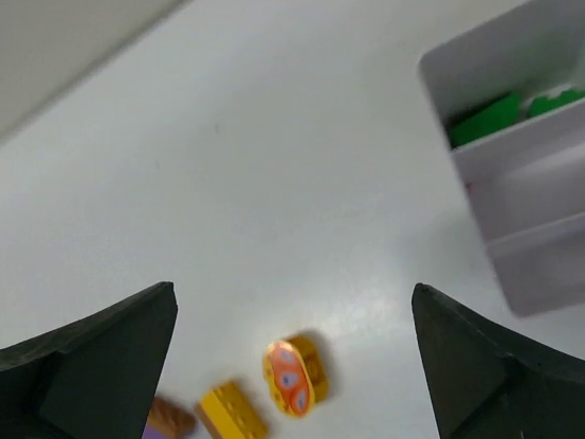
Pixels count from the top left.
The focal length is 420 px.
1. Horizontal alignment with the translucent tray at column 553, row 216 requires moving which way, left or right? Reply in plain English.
For the translucent tray at column 553, row 216, it's right.
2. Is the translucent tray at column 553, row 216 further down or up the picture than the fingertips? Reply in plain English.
The translucent tray at column 553, row 216 is further up in the picture.
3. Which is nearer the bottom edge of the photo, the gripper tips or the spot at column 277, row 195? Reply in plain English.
The gripper tips are nearer the bottom of the photo than the spot at column 277, row 195.
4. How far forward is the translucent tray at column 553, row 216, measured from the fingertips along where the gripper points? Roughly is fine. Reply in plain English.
Around 12 cm forward.
